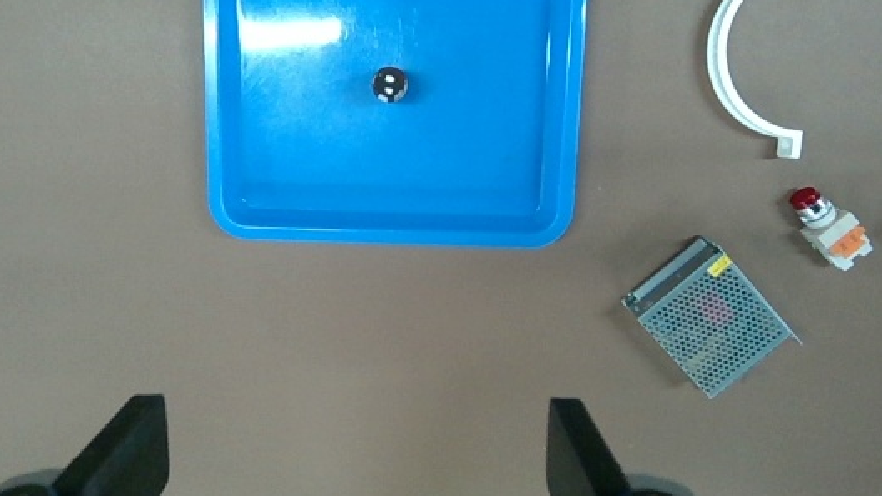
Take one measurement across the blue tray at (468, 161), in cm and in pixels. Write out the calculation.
Real size ≈ 32.9 cm
Edge pixels: (207, 90), (578, 98)
Size in the image = √((578 − 207)² + (98 − 90)²) = 371 px
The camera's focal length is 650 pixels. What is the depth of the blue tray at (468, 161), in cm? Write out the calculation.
Distance from the camera = focal length × real size / size in the image = 650 × 32.9 / 371 = 57.6 cm
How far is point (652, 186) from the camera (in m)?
0.61
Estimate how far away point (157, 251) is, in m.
0.63
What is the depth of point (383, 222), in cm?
60.5
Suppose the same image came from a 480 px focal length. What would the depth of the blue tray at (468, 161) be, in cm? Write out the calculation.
Distance from the camera = focal length × real size / size in the image = 480 × 32.9 / 371 = 42.6 cm
